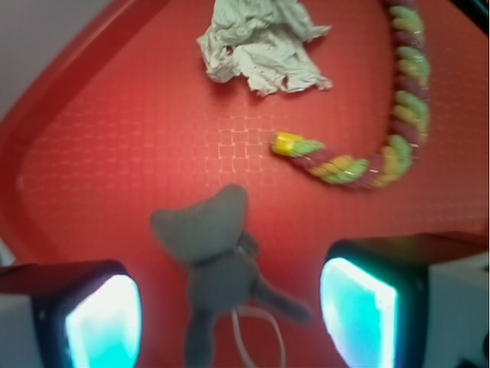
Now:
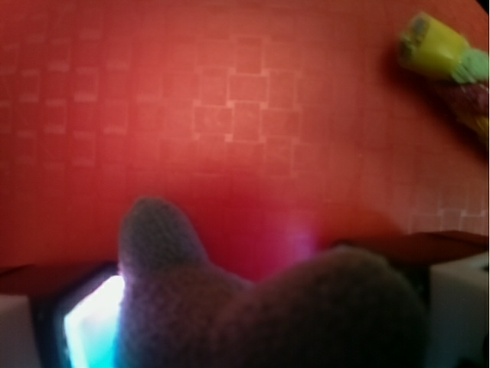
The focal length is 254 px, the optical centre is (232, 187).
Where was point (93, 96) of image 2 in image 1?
[149, 171]
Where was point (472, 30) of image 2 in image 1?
[321, 120]
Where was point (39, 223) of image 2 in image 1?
[127, 226]
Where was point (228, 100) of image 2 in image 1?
[204, 170]
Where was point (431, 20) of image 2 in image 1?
[278, 134]
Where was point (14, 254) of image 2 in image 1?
[115, 241]
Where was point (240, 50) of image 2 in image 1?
[208, 149]
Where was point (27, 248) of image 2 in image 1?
[122, 237]
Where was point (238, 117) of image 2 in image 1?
[209, 176]
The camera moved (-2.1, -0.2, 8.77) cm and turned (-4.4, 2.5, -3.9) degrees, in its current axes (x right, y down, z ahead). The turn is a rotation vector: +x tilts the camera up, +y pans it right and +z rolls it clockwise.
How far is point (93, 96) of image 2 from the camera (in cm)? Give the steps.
Same point in image 1: (149, 171)
Lens distortion: small
Corrected for the turn = (149, 171) rotated by (4.4, -2.5, 3.9) degrees = (138, 145)
Shift in y = 145 - 96 = 49 px
Pixels from centre = 145 - 187 = -42 px
Depth = (focal length × move down - pixels from centre × move ahead) / shift = (254 × (-0.2) - (-42) × 8.77) / 49 = (-50.8 - (-368.34)) / 49 = 317.54 / 49 = 6.5 cm
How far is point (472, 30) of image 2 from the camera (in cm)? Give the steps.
Same point in image 1: (321, 120)
Lens distortion: too large to triangulate
Estimated depth ≈ 6.3 cm
